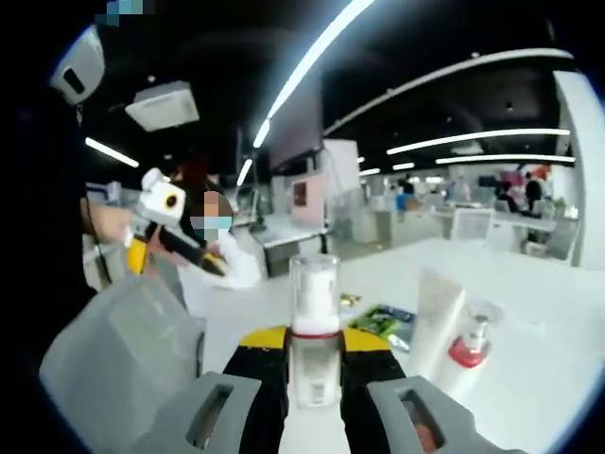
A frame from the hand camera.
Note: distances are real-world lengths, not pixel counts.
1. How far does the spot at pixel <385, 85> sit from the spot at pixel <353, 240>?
about 302.2 cm
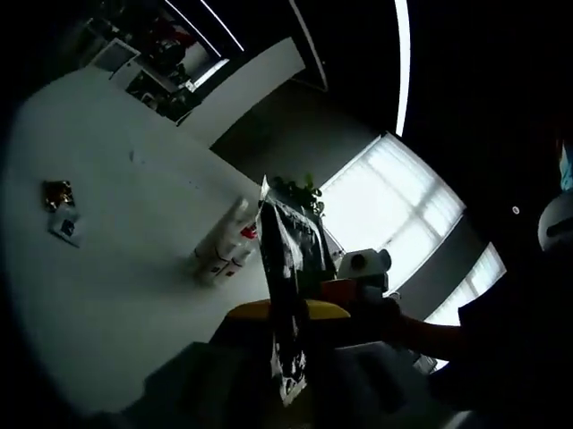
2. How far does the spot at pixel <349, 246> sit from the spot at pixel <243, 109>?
about 265.6 cm
